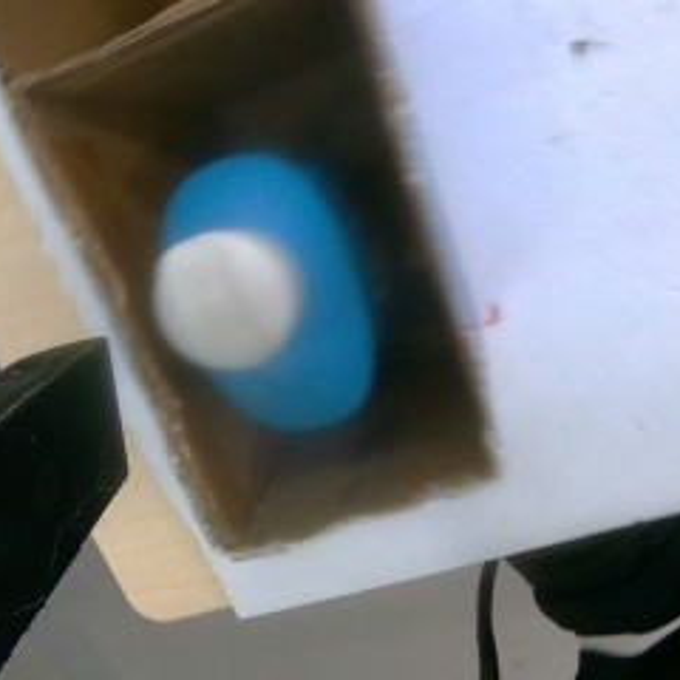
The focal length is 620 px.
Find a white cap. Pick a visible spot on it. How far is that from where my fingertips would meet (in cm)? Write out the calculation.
Where the fingertips would meet: pixel (415, 351), depth ≈ 11.2 cm
White cap: pixel (228, 281), depth ≈ 14.7 cm
Forward = object depth - fingertip depth = 14.7 - 11.2 = 3.5 cm
Right of the fingertips ≈ -4.1 cm
Down from the fingertips ≈ -1.6 cm
Total distance = sqrt(forward^2 + right^2 + down^2) = sqrt(3.5^2 + (-4.1)^2 + (-1.6)^2) = 5.6 cm
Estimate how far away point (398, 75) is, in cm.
30.3
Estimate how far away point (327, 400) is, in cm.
18.0
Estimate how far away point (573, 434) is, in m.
0.346
